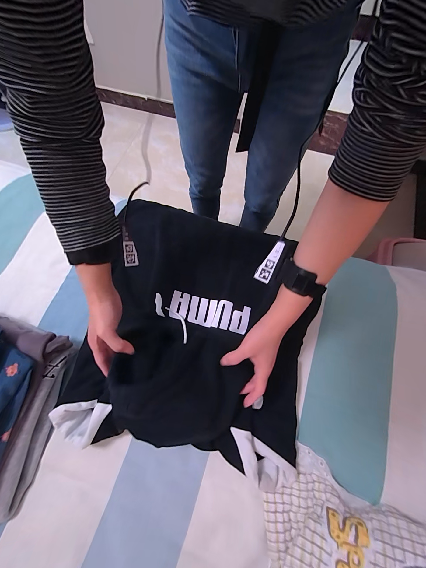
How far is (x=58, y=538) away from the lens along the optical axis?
39.5 centimetres

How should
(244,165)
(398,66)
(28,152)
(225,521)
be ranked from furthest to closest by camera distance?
(244,165)
(225,521)
(28,152)
(398,66)

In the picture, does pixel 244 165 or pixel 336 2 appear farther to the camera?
pixel 244 165

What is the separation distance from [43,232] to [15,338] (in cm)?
31.1

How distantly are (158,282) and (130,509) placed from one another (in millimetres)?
419

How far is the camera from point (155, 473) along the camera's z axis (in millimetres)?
428

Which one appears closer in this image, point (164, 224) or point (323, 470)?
point (323, 470)

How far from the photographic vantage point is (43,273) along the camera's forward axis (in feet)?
1.885

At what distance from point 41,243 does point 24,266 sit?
6.9 centimetres

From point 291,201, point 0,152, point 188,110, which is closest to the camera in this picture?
point 188,110

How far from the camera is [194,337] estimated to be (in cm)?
42.8

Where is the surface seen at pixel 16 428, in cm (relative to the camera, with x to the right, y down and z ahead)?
(-33.9, 24.9, 40.2)

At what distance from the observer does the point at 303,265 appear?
1.081 ft

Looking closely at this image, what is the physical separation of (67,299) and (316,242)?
0.542m

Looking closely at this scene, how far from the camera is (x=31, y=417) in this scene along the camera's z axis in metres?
0.422

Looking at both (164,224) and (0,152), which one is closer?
(164,224)

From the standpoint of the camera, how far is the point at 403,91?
0.577ft

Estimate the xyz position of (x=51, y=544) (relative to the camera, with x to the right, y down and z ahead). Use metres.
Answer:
(-0.271, 0.437, 0.392)

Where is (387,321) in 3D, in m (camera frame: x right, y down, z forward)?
(0.373, 0.081, 0.497)

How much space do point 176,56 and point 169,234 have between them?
1.156 feet

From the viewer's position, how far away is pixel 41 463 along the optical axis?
1.439 ft

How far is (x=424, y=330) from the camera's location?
18.53 inches
